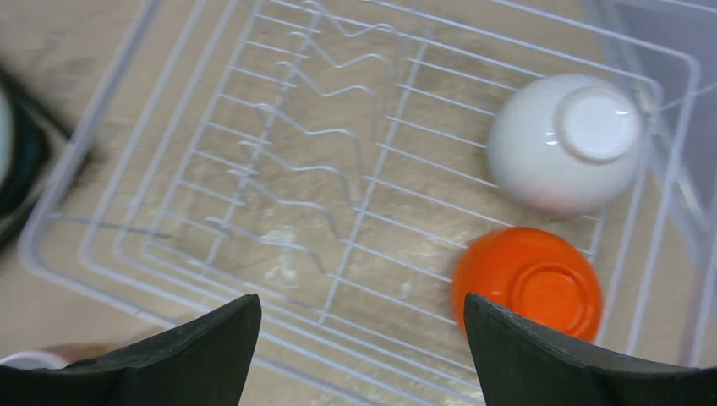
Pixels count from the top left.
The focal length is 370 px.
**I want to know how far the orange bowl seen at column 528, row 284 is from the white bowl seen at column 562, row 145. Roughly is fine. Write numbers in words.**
one hundred millimetres

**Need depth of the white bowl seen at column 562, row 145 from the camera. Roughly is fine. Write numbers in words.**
two hundred fifty-five millimetres

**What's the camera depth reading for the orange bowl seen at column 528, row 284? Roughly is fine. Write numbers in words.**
two hundred forty-two millimetres

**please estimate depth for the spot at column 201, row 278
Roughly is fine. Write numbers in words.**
three hundred thirty-nine millimetres

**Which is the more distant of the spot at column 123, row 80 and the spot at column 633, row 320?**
the spot at column 123, row 80

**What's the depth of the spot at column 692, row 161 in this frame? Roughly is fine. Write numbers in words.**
three hundred forty-five millimetres

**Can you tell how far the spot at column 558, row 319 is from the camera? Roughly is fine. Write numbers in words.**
two hundred thirty-nine millimetres

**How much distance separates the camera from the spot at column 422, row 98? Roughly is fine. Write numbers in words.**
three hundred fifty-seven millimetres

